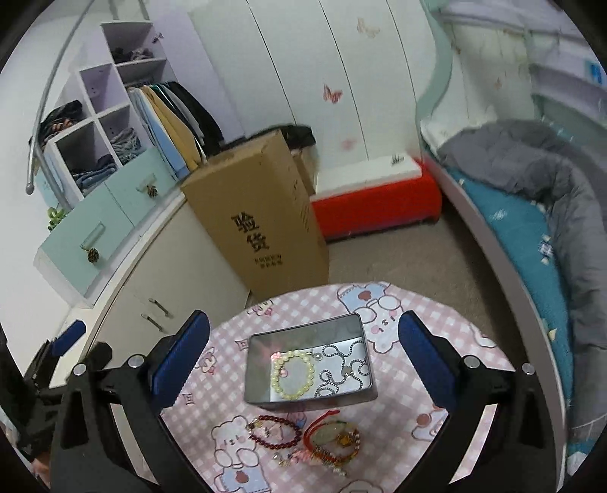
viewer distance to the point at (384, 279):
118.8 cm.
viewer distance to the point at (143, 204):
81.4 cm.
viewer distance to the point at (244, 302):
127.2 cm.
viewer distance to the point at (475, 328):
23.6 cm.
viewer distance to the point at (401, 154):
132.2 cm.
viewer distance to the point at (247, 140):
125.5 cm.
